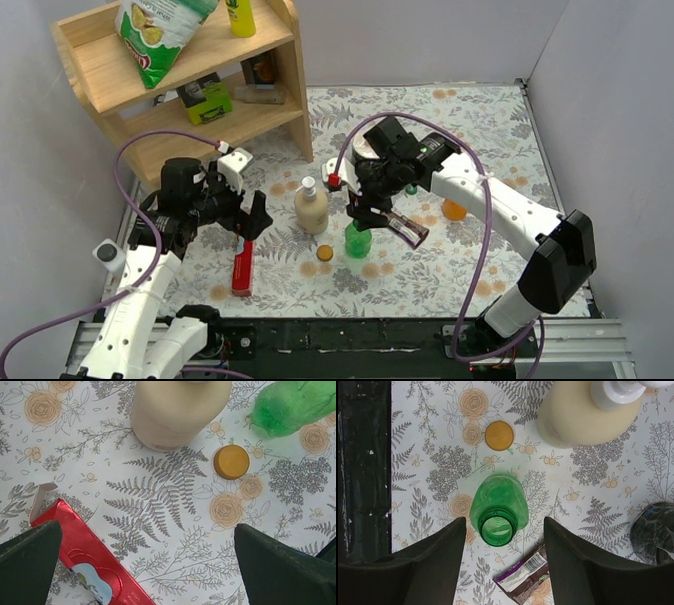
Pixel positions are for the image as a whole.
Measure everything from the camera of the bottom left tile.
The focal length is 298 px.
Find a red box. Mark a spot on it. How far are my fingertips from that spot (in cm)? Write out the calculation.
Where the fingertips would meet: pixel (146, 529), depth ≈ 14.9 cm
Red box: pixel (113, 593), depth ≈ 27.4 cm
Ahead = object depth − fingertip depth = 27.4 − 14.9 = 12.5 cm
Right of the fingertips ≈ -3.1 cm
Down from the fingertips ≈ 7.5 cm
Straight-line distance = √(ahead² + right² + down²) = √(12.5² + (-3.1)² + 7.5²) = 14.9 cm
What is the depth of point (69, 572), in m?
0.318
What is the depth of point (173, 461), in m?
0.342
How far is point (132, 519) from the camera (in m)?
0.331
